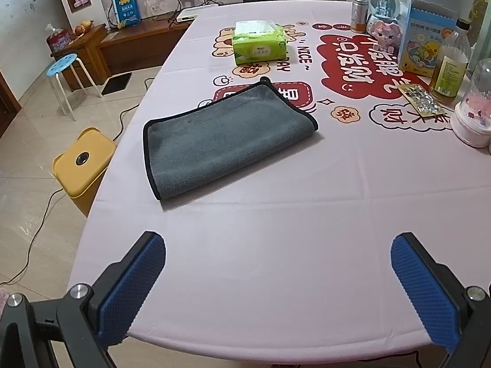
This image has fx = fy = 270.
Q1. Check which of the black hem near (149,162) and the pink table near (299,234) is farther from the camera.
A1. the black hem

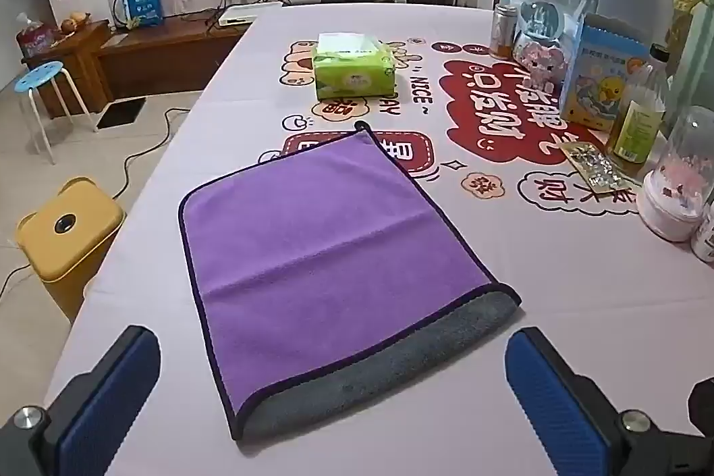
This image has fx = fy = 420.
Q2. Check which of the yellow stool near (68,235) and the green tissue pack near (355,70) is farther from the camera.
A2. the yellow stool

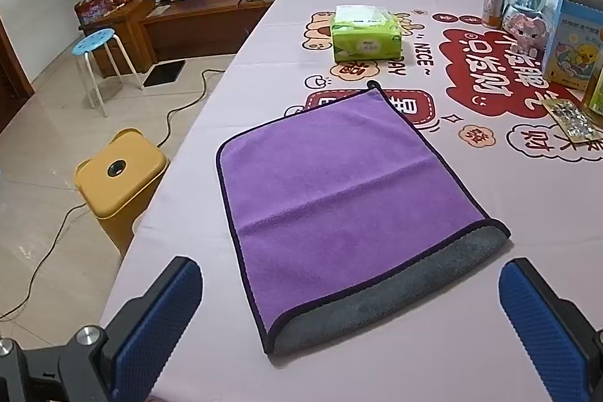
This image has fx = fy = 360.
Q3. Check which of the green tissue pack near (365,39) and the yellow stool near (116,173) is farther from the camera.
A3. the yellow stool

